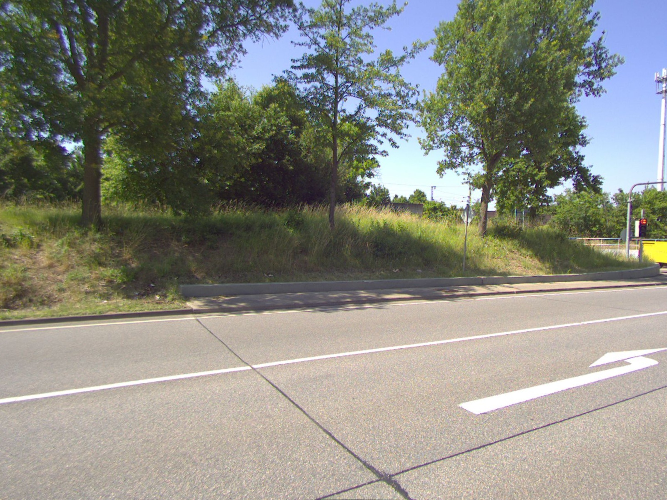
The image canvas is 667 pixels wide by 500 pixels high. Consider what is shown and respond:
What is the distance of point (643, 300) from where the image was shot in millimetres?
12106

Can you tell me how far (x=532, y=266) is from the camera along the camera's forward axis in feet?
63.5

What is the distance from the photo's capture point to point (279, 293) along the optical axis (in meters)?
11.0

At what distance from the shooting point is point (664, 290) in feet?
48.8

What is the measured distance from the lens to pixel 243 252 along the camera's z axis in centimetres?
1393

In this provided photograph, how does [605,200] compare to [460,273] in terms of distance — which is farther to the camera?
[605,200]

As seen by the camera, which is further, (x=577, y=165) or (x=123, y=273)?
(x=577, y=165)

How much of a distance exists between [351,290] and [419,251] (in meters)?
6.23

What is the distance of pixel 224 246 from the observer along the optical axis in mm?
14111

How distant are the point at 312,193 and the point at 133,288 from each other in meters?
17.0

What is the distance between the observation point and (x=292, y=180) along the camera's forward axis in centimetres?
2494

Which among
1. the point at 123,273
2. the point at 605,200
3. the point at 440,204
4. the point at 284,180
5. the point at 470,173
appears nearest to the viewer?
the point at 123,273

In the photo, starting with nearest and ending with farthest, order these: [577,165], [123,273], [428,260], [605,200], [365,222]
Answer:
[123,273], [428,260], [365,222], [577,165], [605,200]

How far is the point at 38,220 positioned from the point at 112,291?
15.4 feet

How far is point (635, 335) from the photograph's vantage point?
7098 millimetres

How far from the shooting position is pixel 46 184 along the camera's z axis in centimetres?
4565

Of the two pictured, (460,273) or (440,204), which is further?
(440,204)

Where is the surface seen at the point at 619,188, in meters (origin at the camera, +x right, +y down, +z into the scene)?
(37.90, -7.80, 52.46)

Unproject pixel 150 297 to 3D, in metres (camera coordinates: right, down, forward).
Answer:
(-3.97, 1.00, 9.17)

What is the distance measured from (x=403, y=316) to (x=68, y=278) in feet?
28.5

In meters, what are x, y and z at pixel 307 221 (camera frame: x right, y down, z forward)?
(-1.03, -1.11, 16.89)

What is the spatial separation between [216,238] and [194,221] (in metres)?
1.47

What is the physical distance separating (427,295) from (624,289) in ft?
28.9
